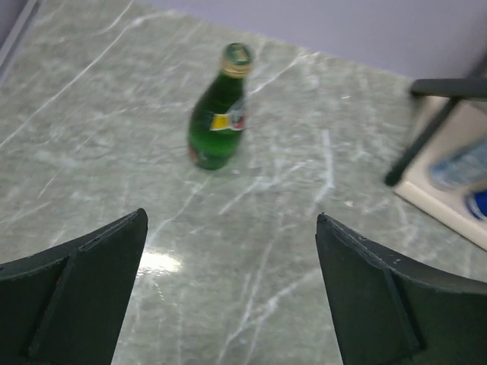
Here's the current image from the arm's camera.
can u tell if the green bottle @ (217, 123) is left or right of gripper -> left
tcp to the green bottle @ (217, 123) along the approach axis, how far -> around 16.6 centimetres
